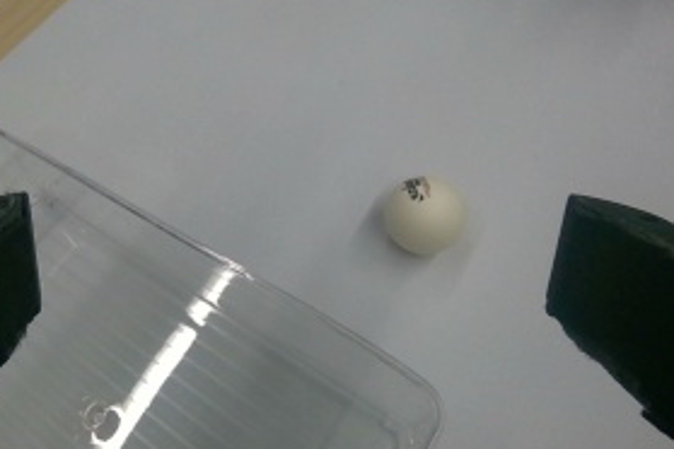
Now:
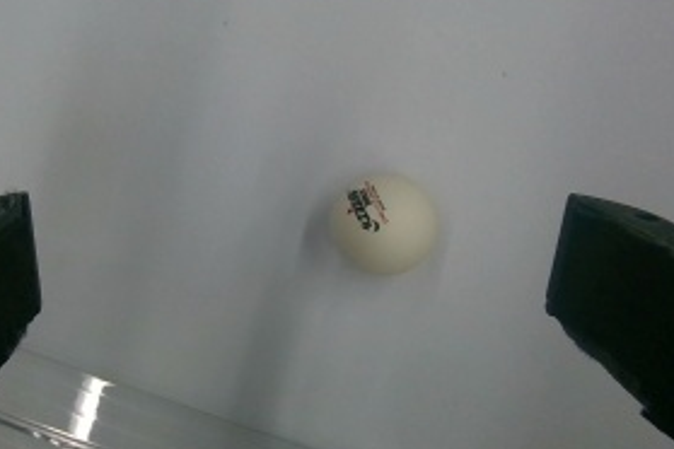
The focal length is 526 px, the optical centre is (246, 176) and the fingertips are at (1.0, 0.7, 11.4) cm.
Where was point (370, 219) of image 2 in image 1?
[417, 193]
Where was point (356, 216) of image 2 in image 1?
[408, 191]
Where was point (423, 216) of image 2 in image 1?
[455, 206]
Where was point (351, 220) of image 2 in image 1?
[403, 196]
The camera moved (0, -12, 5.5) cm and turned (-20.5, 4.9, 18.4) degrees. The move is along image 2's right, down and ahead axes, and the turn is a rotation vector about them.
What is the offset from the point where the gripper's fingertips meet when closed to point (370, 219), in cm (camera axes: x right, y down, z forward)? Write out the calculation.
Match in image 1: (417, 193)
Lens distortion: small
Without the rotation = (417, 193) rotated by (20.5, -4.9, -18.4) degrees = (344, -48)
Parallax in y = -48 - 219 = -267 px
Pixels from centre = -48 - 176 = -224 px
Depth = (focal length * move down - pixels from centre * move ahead) / parallax = (526 * (-12) - (-224) * 5.5) / (-267) = (-6312 - (-1232)) / (-267) = -5080 / (-267) = 19.0 cm
Right of the camera = (x - centre x) * depth / focal length = (370 - 246) * 19.0 / 526 = 4.5 cm
Down from the camera = (y - centre y) * depth / focal length = (219 - 176) * 19.0 / 526 = 1.6 cm
Offset = (right, down, depth) - fingertips = (4.5, 1.6, 19.0) - (1.0, 0.7, 11.4) = (3.5, 0.9, 7.6) cm
Between the fingers? no
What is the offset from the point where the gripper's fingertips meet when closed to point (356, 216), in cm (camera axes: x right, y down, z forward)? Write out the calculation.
Match in image 1: (408, 191)
Lens distortion: small
Without the rotation = (408, 191) rotated by (20.5, -4.9, -18.4) degrees = (335, -48)
Parallax in y = -48 - 216 = -264 px
Pixels from centre = -48 - 176 = -224 px
Depth = (focal length * move down - pixels from centre * move ahead) / parallax = (526 * (-12) - (-224) * 5.5) / (-264) = (-6312 - (-1232)) / (-264) = -5080 / (-264) = 19.2 cm
Right of the camera = (x - centre x) * depth / focal length = (356 - 246) * 19.2 / 526 = 4.0 cm
Down from the camera = (y - centre y) * depth / focal length = (216 - 176) * 19.2 / 526 = 1.5 cm
Offset = (right, down, depth) - fingertips = (4.0, 1.5, 19.2) - (1.0, 0.7, 11.4) = (3.0, 0.8, 7.8) cm
Between the fingers? no
